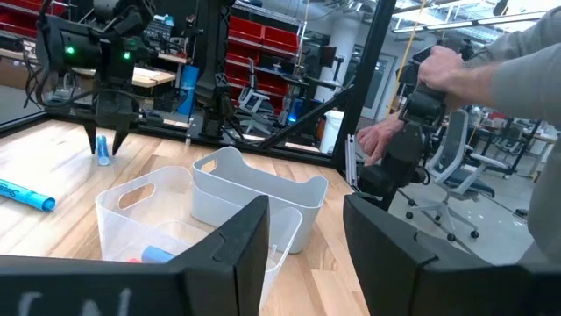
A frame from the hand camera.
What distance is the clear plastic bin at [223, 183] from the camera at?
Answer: Approx. 38.1 centimetres
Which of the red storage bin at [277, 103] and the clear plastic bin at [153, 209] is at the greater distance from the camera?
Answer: The red storage bin
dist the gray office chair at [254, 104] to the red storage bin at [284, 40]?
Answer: Approx. 112.2 centimetres
